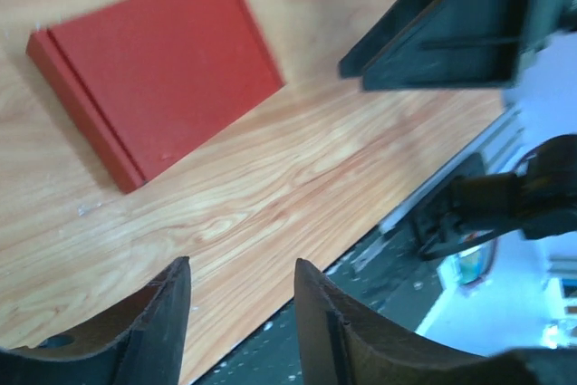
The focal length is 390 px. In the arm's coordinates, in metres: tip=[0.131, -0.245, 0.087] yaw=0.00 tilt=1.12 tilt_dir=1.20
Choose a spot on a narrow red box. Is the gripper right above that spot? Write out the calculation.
Narrow red box: at (157, 66)
Spot straight below the gripper: (145, 262)
Gap right in the image ≈ -0.011 m (as if seen from straight overhead; perspective puts the point's pixel right of the landing spot)
Gap up in the image ≈ 0.100 m
Image right, in the arm's axes = (cos(yaw), sin(yaw)) = (cos(0.00), sin(0.00)) = (1.000, 0.000)
Image up, in the arm's axes = (-sin(yaw), cos(yaw)) = (0.000, 1.000)
Move = gap right × image right + gap up × image up = -0.011 × (1.000, 0.000) + 0.100 × (0.000, 1.000) = (-0.011, 0.100) m
New position = tip + move = (0.131, -0.245) + (-0.011, 0.100) = (0.120, -0.145) m
Distance to move = √((-0.011)² + 0.100²) = 0.101 m
Lined up (within 0.02 m)? 0.101 ≥ 0.02, so no
